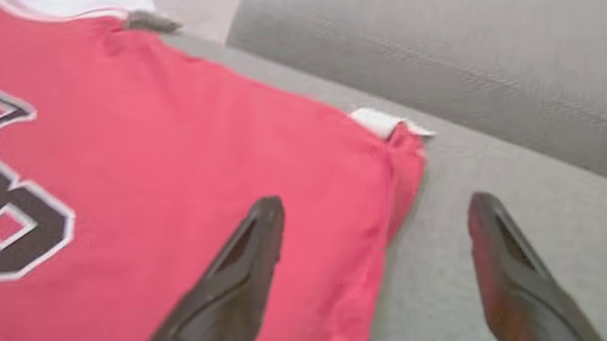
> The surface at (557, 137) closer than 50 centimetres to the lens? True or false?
True.
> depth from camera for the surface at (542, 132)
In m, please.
The depth is 0.371 metres.
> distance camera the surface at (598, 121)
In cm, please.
Around 35.5 centimetres.
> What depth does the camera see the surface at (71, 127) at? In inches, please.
Looks like 10.3 inches.
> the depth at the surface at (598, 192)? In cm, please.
Somewhere near 25.8 centimetres.
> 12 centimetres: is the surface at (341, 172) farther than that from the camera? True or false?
True.
